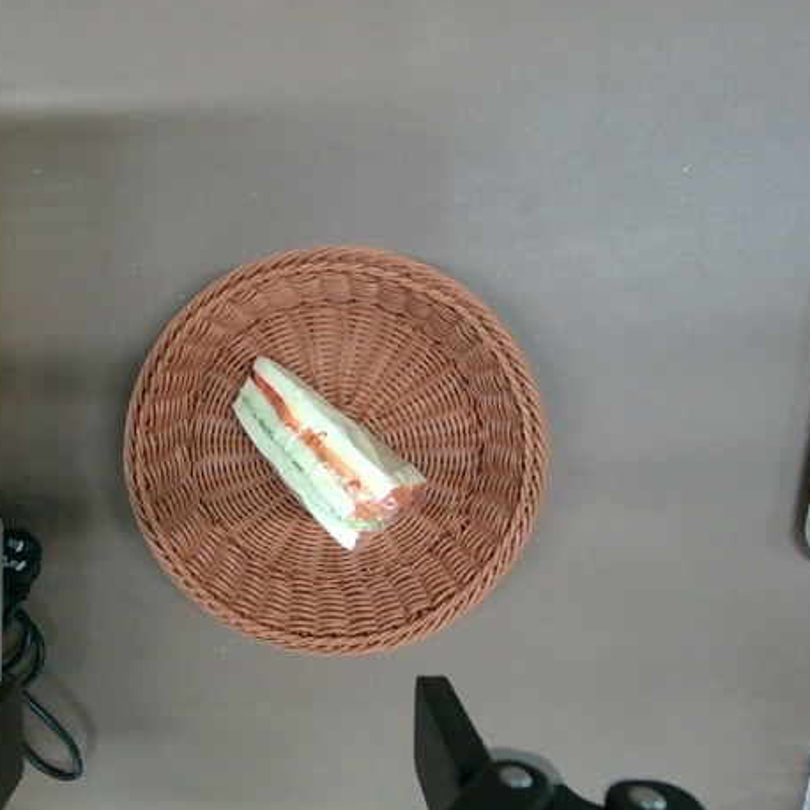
Quick check: width of the round reddish-brown basket at (213, 563)? Report lengths in millimeters. Just the number.
Answer: 290
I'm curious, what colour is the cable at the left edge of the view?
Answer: The cable is black.
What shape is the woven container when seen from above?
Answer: It is round.
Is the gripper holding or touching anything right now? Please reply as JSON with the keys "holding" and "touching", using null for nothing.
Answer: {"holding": null, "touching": null}
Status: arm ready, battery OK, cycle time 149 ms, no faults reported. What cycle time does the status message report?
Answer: The reported cycle time is 149 ms.
